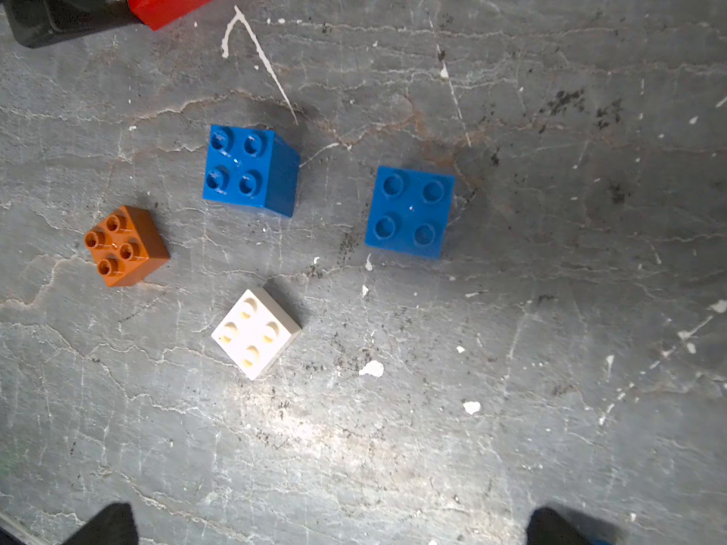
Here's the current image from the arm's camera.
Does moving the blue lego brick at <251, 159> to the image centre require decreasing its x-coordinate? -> no
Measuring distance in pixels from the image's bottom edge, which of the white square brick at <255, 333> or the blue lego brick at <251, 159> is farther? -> the blue lego brick
